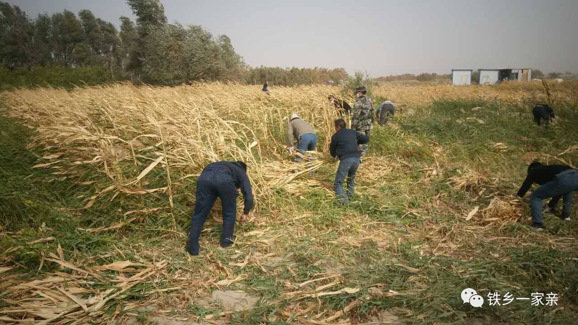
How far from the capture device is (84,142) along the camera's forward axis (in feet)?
15.8

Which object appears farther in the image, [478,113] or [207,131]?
[478,113]

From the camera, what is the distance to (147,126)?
4.97 meters

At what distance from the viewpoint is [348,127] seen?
8750mm

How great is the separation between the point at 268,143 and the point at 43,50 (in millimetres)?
41605

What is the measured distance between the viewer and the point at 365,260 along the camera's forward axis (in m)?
3.47

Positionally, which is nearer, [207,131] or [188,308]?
[188,308]

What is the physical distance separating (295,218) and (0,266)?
3510 mm

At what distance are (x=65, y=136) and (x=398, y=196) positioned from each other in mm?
5828

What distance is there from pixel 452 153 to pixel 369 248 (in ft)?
16.8

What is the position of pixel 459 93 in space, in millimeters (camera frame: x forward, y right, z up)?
(16125, 9280, 3749)

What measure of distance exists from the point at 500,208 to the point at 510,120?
7.20m

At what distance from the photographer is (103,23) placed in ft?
165

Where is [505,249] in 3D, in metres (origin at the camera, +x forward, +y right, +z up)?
(3.50, 2.56, -1.03)

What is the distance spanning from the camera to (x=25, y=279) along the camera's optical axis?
302 cm

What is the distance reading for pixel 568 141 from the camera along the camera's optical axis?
7.64 meters

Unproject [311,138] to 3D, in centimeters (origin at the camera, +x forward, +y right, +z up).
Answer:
(645, 50, 53)

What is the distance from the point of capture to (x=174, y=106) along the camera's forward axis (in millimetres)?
6691

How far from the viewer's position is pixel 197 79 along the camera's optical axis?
23.0m

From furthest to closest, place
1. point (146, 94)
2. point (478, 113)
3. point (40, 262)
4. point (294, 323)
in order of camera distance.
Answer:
point (478, 113) > point (146, 94) > point (40, 262) > point (294, 323)

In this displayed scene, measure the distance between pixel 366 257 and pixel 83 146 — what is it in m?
4.78

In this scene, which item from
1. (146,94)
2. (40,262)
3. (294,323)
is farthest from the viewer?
(146,94)

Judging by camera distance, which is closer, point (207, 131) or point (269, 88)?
point (207, 131)
